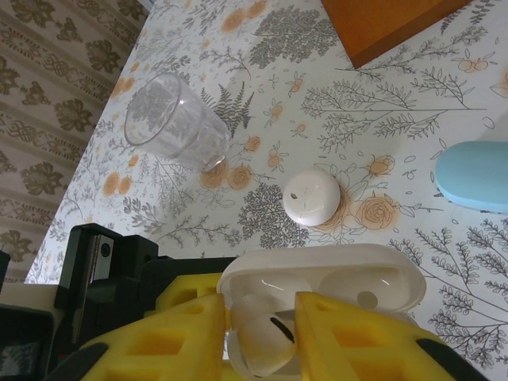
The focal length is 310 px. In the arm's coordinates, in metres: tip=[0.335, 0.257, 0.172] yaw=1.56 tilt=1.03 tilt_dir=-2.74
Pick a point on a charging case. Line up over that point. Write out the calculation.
Charging case: at (349, 278)
Spot straight below the gripper: (260, 308)
Error right in the picture ≈ 0.026 m
Error up in the picture ≈ 0.007 m
Picture right, in the arm's axes = (cos(yaw), sin(yaw)) = (cos(1.56), sin(1.56)) = (0.011, 1.000)
Picture up, in the arm's axes = (-sin(yaw), cos(yaw)) = (-1.000, 0.011)
Move = error right * picture right + error up * picture up = 0.026 * (0.011, 1.000) + 0.007 * (-1.000, 0.011) = (-0.007, 0.026) m
New position = tip + move = (0.335, 0.257) + (-0.007, 0.026) = (0.328, 0.283) m
Distance to move = sqrt((-0.007)^2 + 0.026^2) = 0.027 m
Lined up before moving (within 0.02 m)? 0.027 >= 0.02, so no
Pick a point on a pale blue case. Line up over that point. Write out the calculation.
Pale blue case: at (476, 176)
Spot straight below the gripper: (260, 308)
Error right in the picture ≈ 0.075 m
Error up in the picture ≈ 0.080 m
Picture right, in the arm's axes = (cos(yaw), sin(yaw)) = (cos(1.56), sin(1.56)) = (0.011, 1.000)
Picture up, in the arm's axes = (-sin(yaw), cos(yaw)) = (-1.000, 0.011)
Move = error right * picture right + error up * picture up = 0.075 * (0.011, 1.000) + 0.080 * (-1.000, 0.011) = (-0.079, 0.076) m
New position = tip + move = (0.335, 0.257) + (-0.079, 0.076) = (0.256, 0.333) m
Distance to move = sqrt((-0.079)^2 + 0.076^2) = 0.110 m
Lined up before moving (within 0.02 m)? 0.110 >= 0.02, so no
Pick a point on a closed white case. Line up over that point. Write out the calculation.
Closed white case: at (312, 197)
Spot straight below the gripper: (260, 308)
Error right in the picture ≈ -0.034 m, after correcting for the viewing angle (in raw pixels, the point is right of the landing spot)
Error up in the picture ≈ 0.098 m
Picture right, in the arm's axes = (cos(yaw), sin(yaw)) = (cos(1.56), sin(1.56)) = (0.011, 1.000)
Picture up, in the arm's axes = (-sin(yaw), cos(yaw)) = (-1.000, 0.011)
Move = error right * picture right + error up * picture up = -0.034 * (0.011, 1.000) + 0.098 * (-1.000, 0.011) = (-0.098, -0.033) m
New position = tip + move = (0.335, 0.257) + (-0.098, -0.033) = (0.237, 0.224) m
Distance to move = sqrt((-0.098)^2 + (-0.033)^2) = 0.103 m
Lined up before moving (within 0.02 m)? 0.103 >= 0.02, so no
